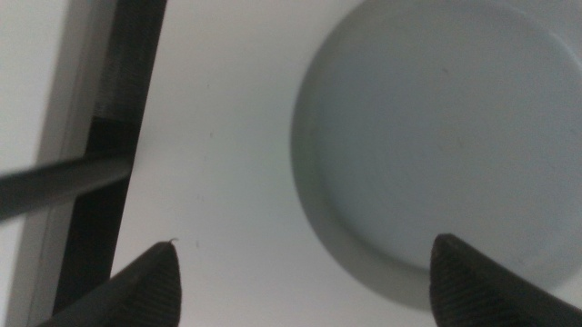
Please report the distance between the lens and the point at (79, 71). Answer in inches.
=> 10 inches
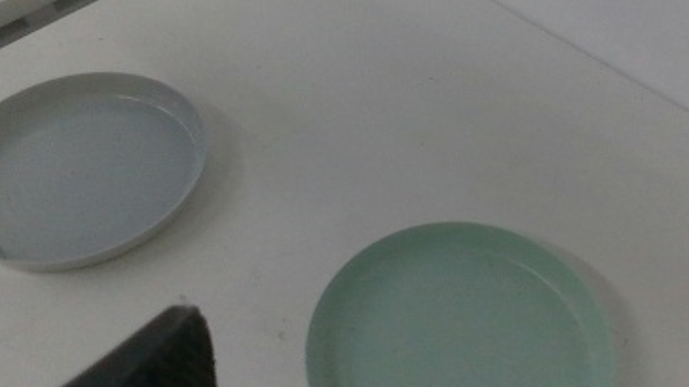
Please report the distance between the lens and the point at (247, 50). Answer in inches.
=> 29 inches
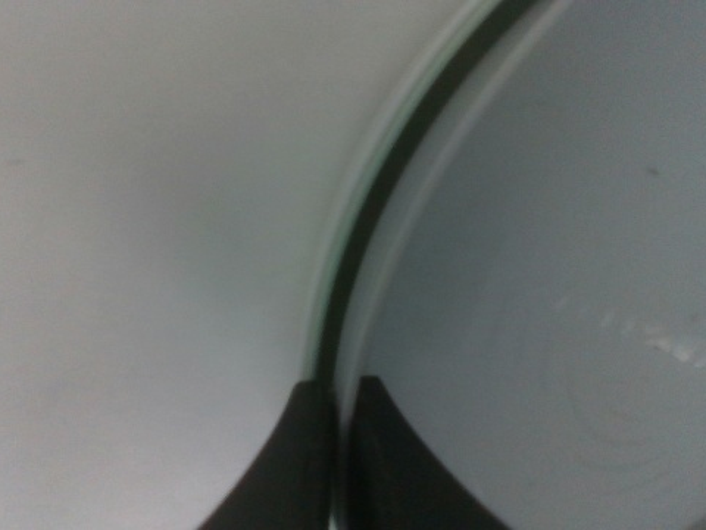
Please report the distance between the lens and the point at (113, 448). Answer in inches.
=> 5 inches
